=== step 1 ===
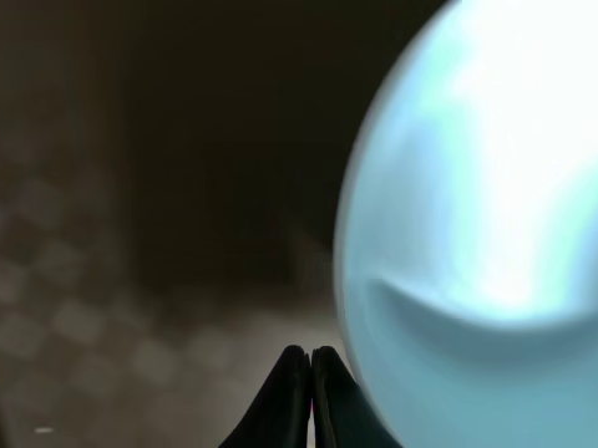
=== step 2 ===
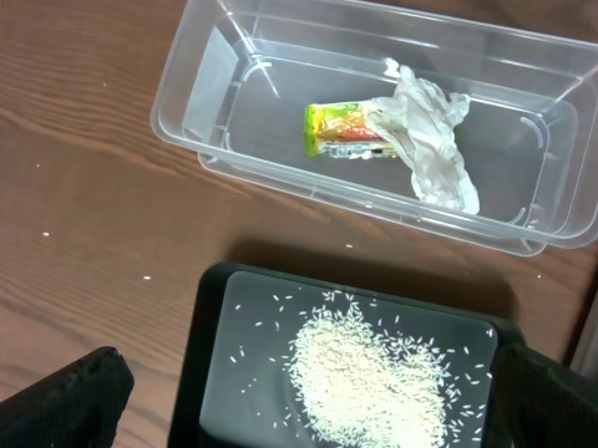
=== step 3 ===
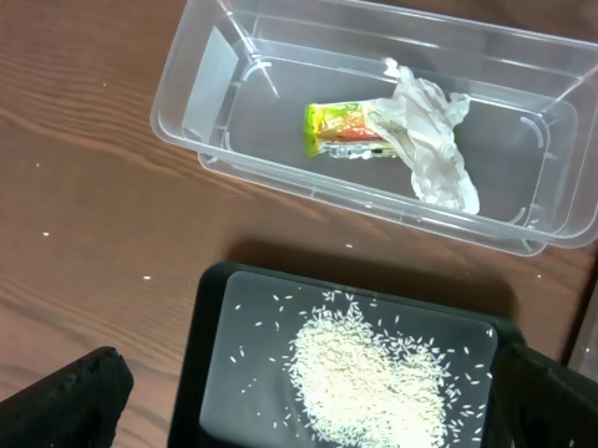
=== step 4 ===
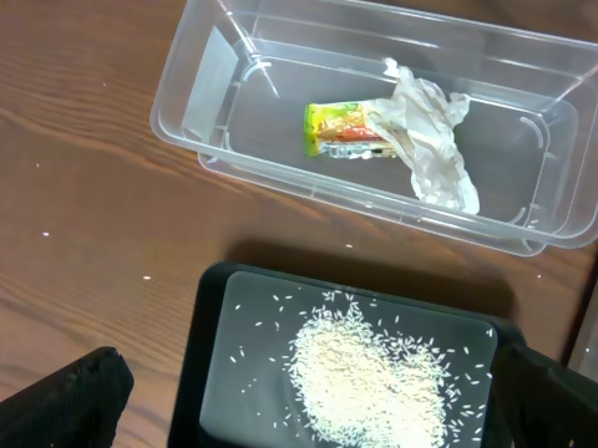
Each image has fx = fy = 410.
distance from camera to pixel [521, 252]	13.5 inches
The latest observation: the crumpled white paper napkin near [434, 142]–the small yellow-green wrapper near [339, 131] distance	3.3 inches
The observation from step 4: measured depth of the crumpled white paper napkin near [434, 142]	12.3 inches
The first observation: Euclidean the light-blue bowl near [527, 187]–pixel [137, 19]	5.0 inches
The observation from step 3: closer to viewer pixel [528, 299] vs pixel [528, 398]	Pixel [528, 398]
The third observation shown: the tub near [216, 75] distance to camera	14.5 inches
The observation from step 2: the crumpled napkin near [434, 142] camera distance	12.3 inches
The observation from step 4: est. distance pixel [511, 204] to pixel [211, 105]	11.2 inches
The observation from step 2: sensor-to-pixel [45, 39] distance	18.7 inches
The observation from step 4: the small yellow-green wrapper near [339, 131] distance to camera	14.0 inches
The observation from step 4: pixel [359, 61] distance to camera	15.1 inches
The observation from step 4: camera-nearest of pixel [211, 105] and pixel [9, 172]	Pixel [211, 105]
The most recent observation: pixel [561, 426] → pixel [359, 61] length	14.4 inches
